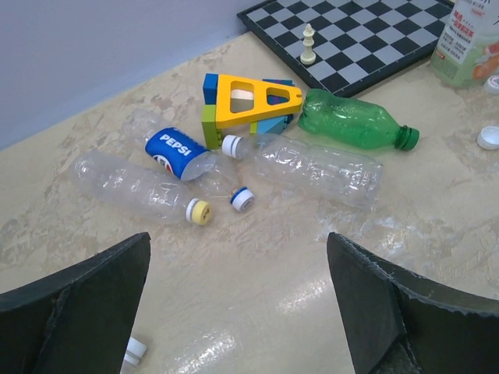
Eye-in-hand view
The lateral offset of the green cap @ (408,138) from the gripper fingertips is 22 centimeters to the right.
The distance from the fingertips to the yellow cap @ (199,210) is 23 centimeters.
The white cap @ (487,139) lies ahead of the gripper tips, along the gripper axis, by 23 centimeters.
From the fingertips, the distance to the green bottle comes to 31 centimeters.
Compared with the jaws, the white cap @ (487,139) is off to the right.
